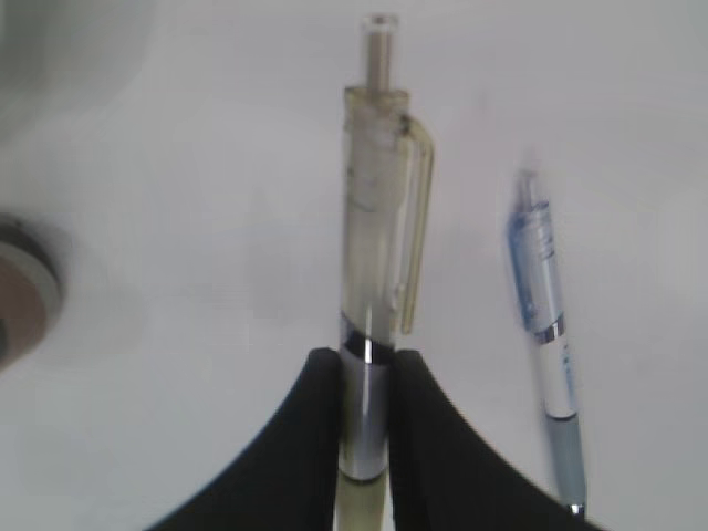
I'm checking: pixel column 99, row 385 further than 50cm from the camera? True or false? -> False.
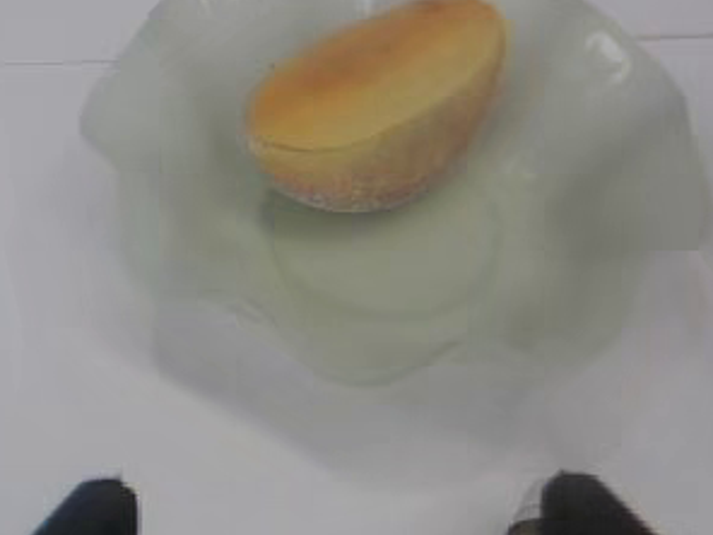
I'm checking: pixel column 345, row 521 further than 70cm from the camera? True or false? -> False.
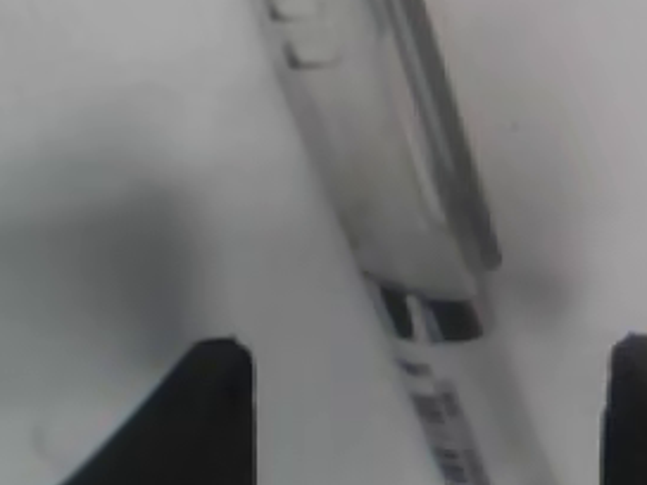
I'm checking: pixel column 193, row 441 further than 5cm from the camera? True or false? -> True.
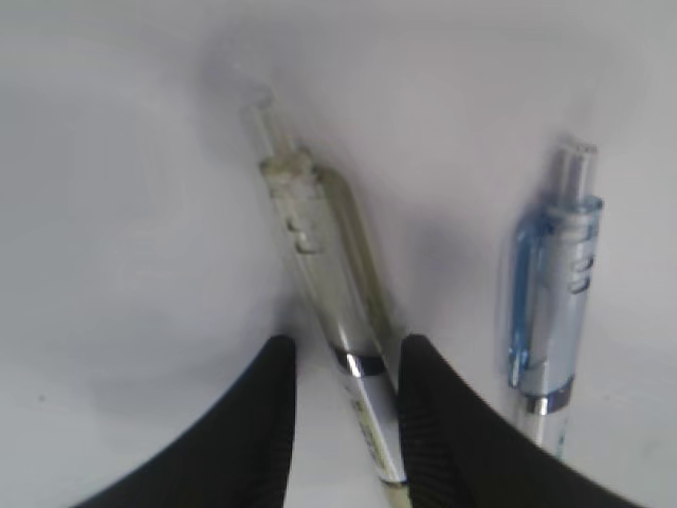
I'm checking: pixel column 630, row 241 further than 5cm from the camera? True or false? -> True.
